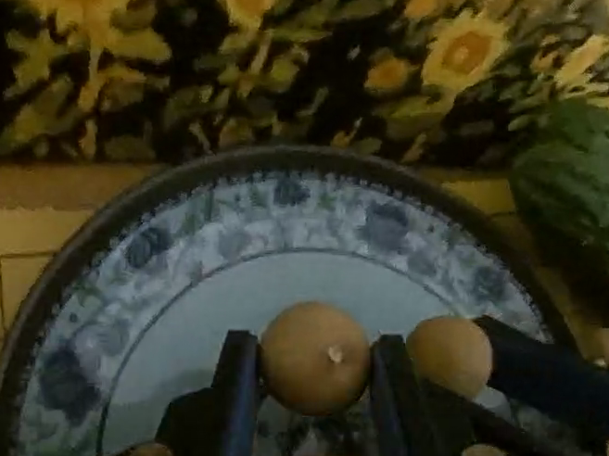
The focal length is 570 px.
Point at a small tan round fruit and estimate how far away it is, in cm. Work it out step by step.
Position in the image: (314, 357)
Opposite edges: (315, 301), (315, 416)
Apparent size = 416 - 301 = 115 px
Real size ≈ 2.4 cm
Depth = focal length × real size / apparent size = 570 × 2.4 / 115 = 11.9 cm
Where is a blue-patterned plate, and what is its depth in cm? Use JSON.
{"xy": [184, 239], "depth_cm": 14.6}
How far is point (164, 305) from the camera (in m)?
0.139
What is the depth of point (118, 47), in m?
0.127
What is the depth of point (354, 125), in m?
0.179
